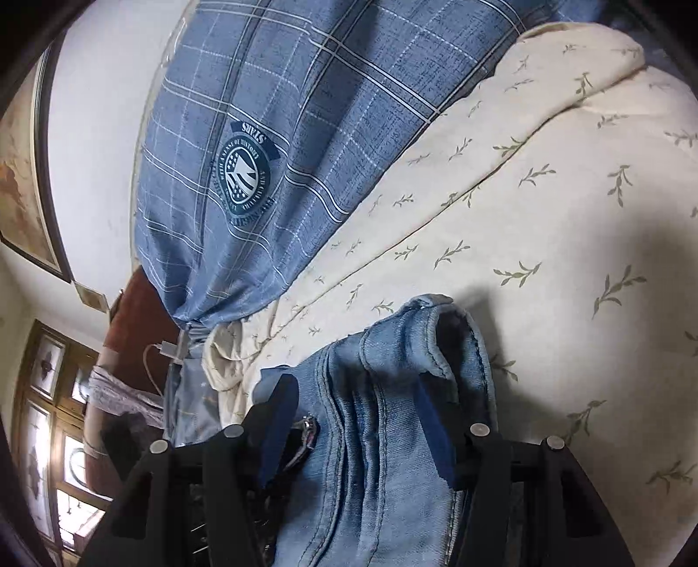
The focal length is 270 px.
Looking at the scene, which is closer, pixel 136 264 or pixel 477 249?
pixel 477 249

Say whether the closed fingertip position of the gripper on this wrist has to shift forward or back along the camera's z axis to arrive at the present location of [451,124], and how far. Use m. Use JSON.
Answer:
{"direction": "forward", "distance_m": 0.051}

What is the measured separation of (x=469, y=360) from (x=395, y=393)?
0.125 feet

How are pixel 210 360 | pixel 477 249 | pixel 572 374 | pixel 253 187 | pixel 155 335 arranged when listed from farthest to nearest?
pixel 155 335 → pixel 210 360 → pixel 253 187 → pixel 477 249 → pixel 572 374

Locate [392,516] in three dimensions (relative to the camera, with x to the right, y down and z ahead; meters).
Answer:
(0.017, 0.093, 0.091)

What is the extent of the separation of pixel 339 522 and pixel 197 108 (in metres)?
0.503

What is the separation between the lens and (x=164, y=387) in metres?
0.654

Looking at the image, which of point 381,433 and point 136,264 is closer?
point 381,433

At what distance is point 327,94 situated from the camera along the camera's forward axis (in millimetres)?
219

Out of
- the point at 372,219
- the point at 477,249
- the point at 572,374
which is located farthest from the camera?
the point at 372,219

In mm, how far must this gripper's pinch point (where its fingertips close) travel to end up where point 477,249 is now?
100

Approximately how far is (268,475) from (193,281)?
632mm

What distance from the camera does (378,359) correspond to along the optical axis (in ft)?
0.414

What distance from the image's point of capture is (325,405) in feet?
0.448

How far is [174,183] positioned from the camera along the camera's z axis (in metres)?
0.380

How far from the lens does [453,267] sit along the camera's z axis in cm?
15.4

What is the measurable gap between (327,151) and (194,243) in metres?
0.380

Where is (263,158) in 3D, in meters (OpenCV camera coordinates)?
(-0.123, -0.203, 0.309)

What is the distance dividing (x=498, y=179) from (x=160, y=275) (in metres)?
0.693

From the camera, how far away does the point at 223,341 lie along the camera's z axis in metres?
0.511

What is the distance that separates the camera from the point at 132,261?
92.6 cm

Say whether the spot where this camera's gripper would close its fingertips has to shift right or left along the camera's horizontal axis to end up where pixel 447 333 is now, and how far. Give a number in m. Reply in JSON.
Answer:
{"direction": "right", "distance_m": 0.042}

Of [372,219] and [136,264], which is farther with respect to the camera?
[136,264]

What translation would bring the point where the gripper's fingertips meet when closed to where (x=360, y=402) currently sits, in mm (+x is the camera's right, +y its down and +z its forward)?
(3, 12, 0)

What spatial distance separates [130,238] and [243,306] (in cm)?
83.8

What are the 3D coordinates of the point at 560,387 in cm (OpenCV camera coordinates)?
(8.2, 3.2, 7.9)

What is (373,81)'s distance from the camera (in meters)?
0.206
